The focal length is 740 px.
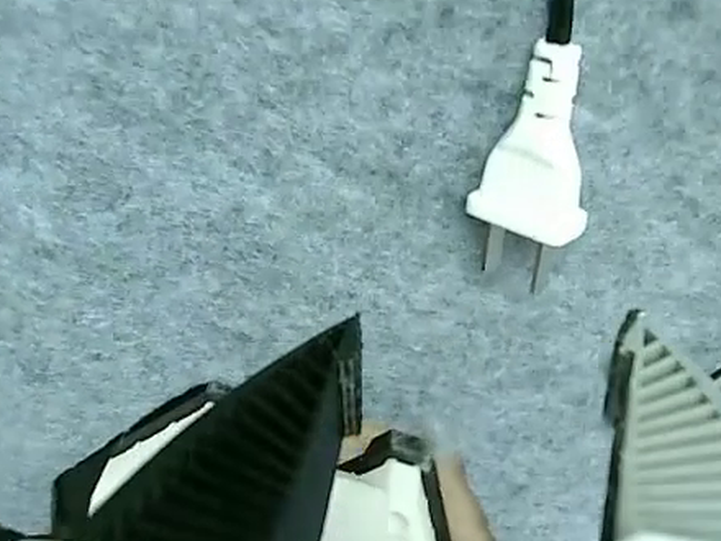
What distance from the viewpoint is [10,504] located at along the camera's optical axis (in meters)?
0.254

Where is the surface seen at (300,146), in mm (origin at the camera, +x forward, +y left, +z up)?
(160, 13, 27)

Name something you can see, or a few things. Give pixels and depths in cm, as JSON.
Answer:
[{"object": "white two-prong plug", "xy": [535, 181], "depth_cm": 14.7}, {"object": "grey carpet", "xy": [122, 89], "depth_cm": 15.7}]

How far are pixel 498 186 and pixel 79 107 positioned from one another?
0.091 meters

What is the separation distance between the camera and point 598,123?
149 mm

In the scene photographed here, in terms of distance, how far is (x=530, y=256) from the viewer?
0.171 meters

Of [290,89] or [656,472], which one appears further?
[290,89]

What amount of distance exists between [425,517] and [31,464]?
0.122 metres

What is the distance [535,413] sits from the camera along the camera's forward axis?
0.665ft

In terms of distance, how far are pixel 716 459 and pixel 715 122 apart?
8.2 cm

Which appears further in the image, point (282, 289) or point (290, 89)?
point (282, 289)

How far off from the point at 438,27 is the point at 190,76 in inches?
2.05

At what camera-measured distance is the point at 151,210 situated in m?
0.175

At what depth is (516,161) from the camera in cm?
14.8

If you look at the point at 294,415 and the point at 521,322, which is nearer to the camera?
the point at 294,415

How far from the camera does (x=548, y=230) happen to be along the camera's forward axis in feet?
0.494

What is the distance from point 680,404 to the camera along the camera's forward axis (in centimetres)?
10.0

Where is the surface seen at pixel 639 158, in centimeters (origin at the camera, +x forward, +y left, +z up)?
(15.2, -5.9, 2.4)
